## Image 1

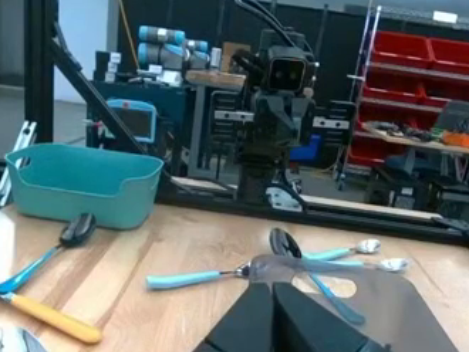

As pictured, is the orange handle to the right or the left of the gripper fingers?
left

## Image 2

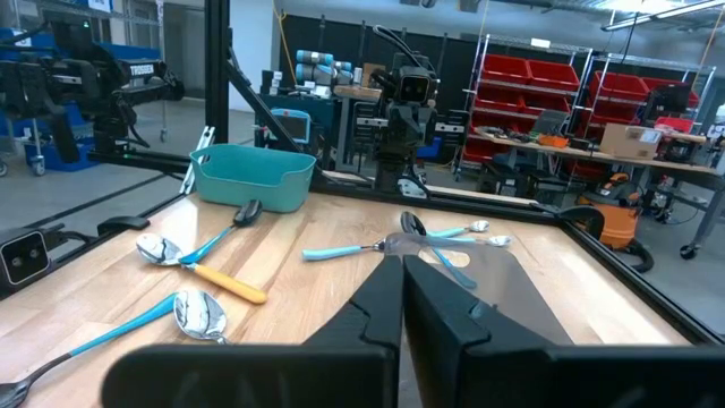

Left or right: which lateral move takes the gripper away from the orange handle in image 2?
right

